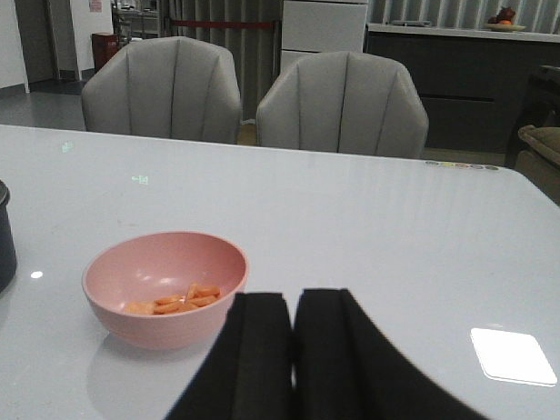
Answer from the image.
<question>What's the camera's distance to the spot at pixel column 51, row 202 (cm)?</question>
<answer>approximately 63.3 cm</answer>
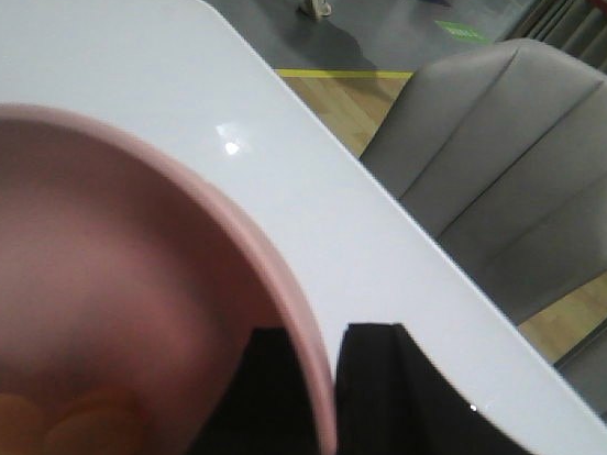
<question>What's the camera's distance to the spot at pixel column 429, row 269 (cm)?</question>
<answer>approximately 57.3 cm</answer>
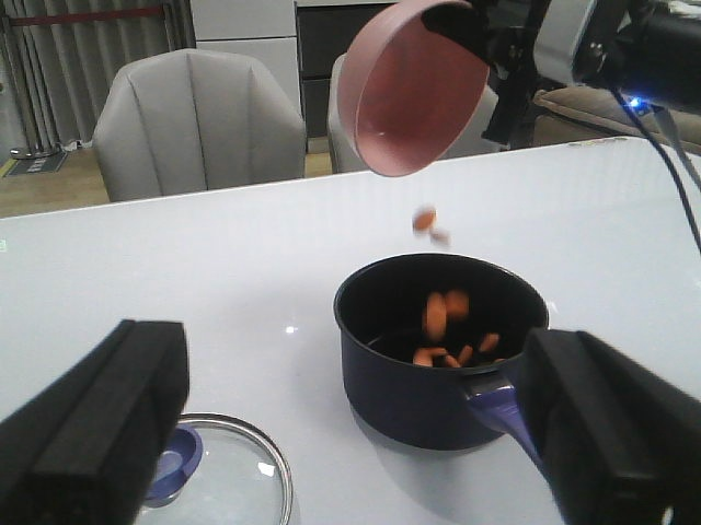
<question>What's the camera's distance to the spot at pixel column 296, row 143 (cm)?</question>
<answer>approximately 129.9 cm</answer>
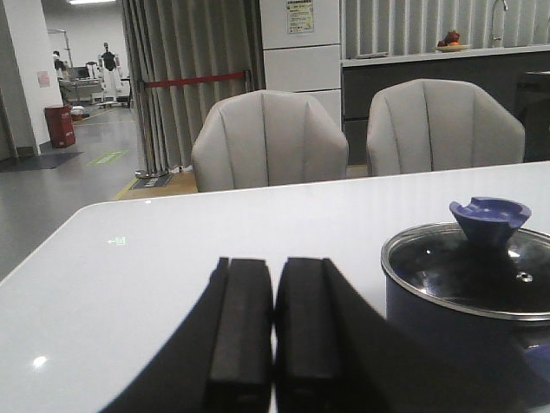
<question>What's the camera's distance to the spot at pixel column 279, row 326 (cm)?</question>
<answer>approximately 9.8 cm</answer>
